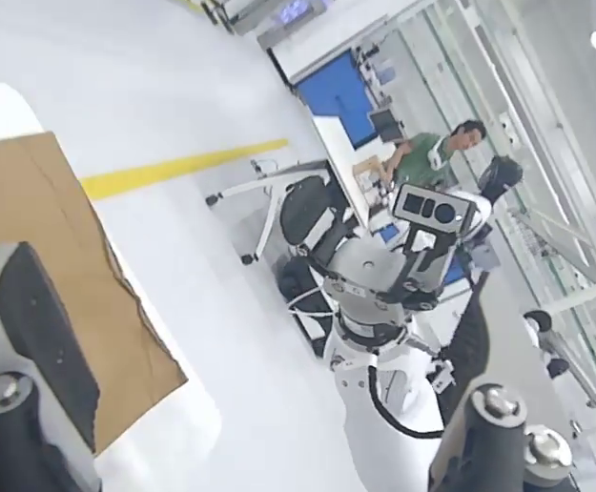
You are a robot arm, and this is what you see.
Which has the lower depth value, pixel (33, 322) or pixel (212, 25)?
pixel (33, 322)

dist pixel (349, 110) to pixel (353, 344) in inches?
~216.2 inches

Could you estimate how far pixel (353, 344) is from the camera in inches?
~16.5 inches

